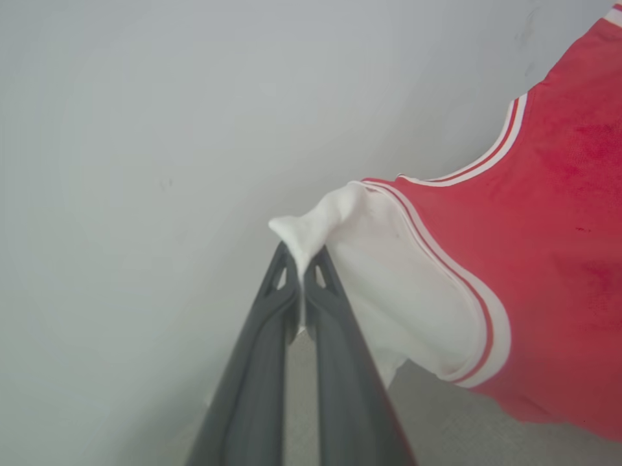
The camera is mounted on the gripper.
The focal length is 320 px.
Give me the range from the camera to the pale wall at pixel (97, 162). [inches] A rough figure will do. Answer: Roughly 14 inches
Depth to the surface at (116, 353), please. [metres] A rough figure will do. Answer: Roughly 0.50 metres
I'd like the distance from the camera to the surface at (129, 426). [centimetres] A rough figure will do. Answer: Roughly 58 centimetres
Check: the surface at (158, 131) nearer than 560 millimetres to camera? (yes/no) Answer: Yes
